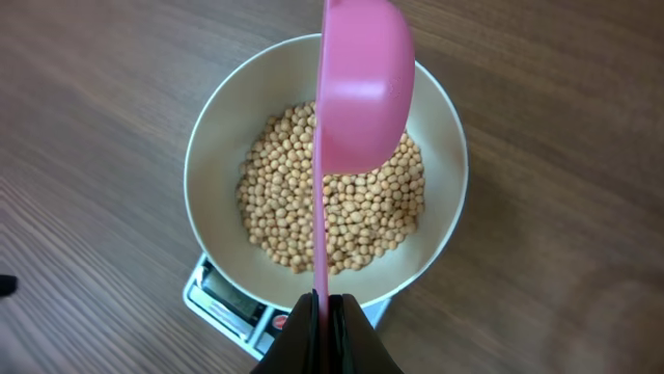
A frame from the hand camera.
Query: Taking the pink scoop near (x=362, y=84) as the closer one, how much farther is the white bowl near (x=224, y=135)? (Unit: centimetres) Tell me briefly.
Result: Close to 12.6 centimeters.
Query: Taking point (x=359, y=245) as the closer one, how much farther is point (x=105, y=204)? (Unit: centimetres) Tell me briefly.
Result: Close to 10.2 centimeters.
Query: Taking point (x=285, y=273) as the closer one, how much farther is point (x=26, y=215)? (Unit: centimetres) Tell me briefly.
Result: Close to 12.6 centimeters.
